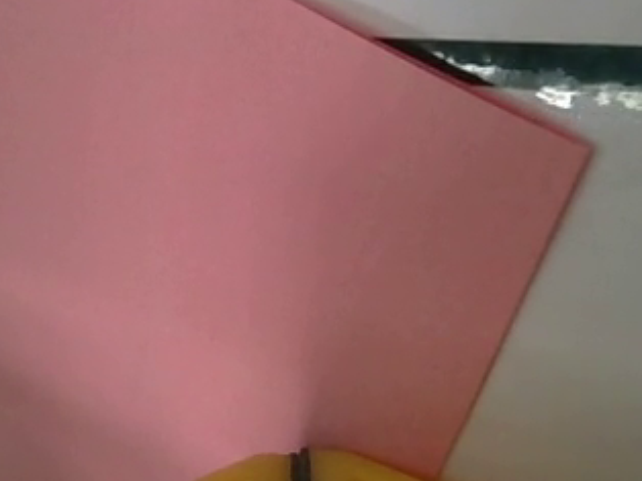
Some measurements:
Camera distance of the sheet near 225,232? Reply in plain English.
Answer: Looking through the camera, the sheet near 225,232 is about 3.9 in away.
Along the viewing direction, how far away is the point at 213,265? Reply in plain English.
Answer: The distance from the camera to the point at 213,265 is 4.0 in.
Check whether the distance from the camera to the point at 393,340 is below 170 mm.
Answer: yes
